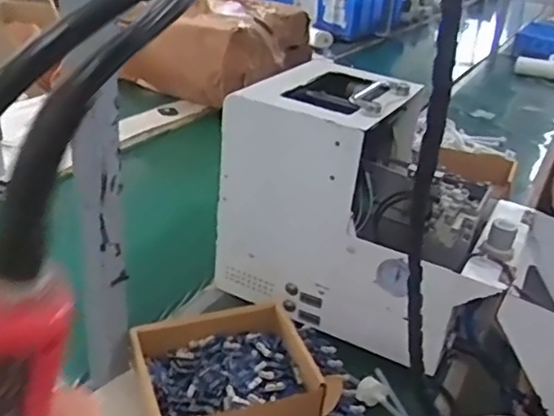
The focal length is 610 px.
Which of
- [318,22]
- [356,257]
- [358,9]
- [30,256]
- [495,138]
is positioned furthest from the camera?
[358,9]

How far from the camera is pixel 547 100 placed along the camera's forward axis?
207.7cm

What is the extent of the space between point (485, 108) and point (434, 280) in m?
1.217

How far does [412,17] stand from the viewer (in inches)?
107.98

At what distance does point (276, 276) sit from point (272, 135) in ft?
0.598

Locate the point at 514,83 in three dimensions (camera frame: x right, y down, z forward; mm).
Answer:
(835, -437, 2103)

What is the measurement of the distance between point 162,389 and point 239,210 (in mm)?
221

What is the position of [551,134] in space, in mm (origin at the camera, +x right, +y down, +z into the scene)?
(756, -201, 1645)

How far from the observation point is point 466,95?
5.580 feet

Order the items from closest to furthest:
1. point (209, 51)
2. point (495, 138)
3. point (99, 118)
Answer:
point (99, 118), point (209, 51), point (495, 138)

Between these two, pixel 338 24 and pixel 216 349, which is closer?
pixel 216 349

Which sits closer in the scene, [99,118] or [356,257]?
[99,118]

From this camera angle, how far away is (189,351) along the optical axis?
659 mm

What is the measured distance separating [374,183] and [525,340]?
0.823 feet

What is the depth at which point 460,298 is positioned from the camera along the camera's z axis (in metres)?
0.637

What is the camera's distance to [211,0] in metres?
1.566

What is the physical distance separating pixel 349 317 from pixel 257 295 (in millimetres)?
125

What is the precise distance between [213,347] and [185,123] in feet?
2.596

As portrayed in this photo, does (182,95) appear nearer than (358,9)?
Yes

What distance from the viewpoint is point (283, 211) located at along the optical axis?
698mm

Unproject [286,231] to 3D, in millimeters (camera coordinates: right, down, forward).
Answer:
(11, 27, 708)

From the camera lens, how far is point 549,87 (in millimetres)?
2272

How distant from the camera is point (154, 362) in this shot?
24.99 inches
